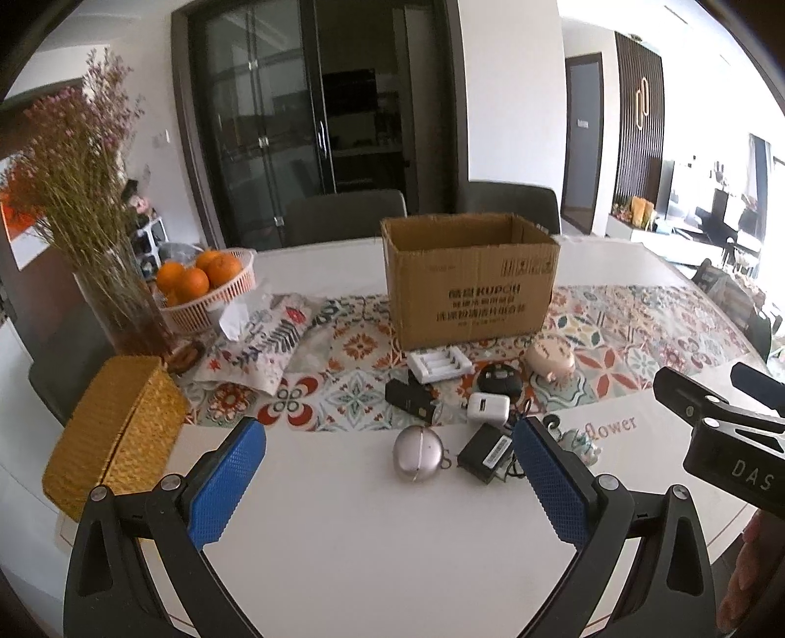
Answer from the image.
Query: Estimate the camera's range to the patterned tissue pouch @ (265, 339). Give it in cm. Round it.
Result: approximately 39 centimeters
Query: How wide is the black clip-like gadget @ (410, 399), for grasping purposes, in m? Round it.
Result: approximately 0.04 meters
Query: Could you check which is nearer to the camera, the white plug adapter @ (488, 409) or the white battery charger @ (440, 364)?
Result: the white plug adapter
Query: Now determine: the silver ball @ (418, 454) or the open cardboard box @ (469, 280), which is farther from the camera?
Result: the open cardboard box
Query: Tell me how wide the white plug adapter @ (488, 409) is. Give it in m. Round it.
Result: approximately 0.03 meters
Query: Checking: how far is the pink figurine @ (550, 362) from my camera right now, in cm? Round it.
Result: approximately 35 centimeters
